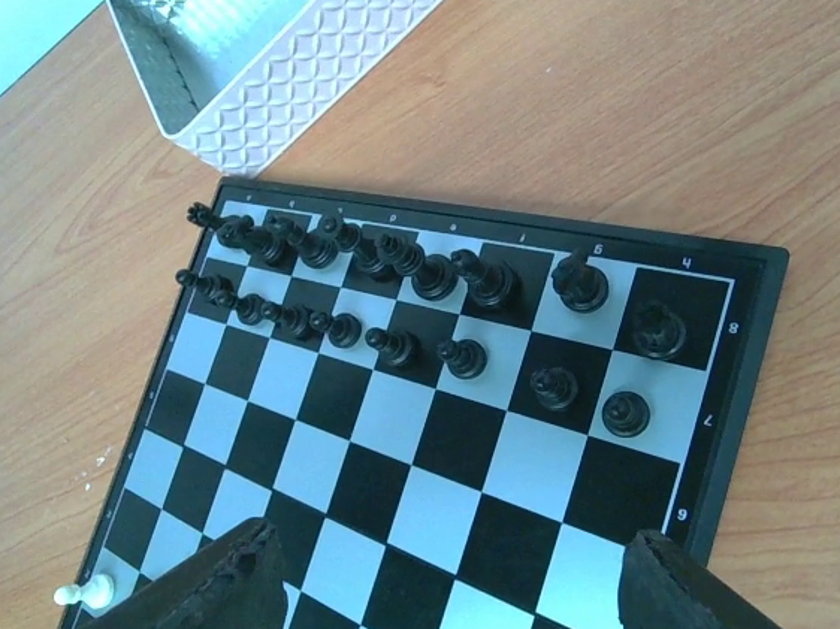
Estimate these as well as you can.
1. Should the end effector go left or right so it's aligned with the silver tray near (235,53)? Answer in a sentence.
With respect to the fingers, the silver tray near (235,53) is located on the left.
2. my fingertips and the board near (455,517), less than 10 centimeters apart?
no
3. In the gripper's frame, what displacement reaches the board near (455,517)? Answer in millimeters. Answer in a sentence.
In the end effector's own frame, reaching the board near (455,517) takes a move of 1 millimeter to the left, 84 millimeters down and 95 millimeters forward.
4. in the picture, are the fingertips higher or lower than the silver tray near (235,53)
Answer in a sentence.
In the picture, the fingertips appear lower than the silver tray near (235,53).
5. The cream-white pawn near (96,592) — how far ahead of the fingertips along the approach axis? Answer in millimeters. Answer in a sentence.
The cream-white pawn near (96,592) lies ahead of the gripper tips, along the gripper axis, by 123 millimeters.
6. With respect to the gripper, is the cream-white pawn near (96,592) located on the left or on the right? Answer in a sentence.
The lateral correction needed for the cream-white pawn near (96,592) is to the left.
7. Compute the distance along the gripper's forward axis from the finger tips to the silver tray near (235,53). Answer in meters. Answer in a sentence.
Counting only the direction the gripper points, the silver tray near (235,53) is ahead of the jaw tips by 0.347 meters.
